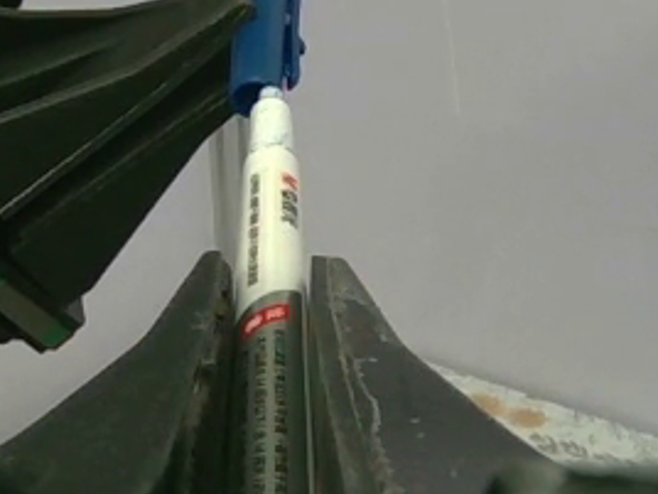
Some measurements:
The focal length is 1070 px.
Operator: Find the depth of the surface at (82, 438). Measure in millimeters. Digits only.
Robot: 85
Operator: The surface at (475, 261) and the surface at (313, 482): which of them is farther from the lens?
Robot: surface at (475, 261)
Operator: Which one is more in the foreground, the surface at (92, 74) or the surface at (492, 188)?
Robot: surface at (92, 74)
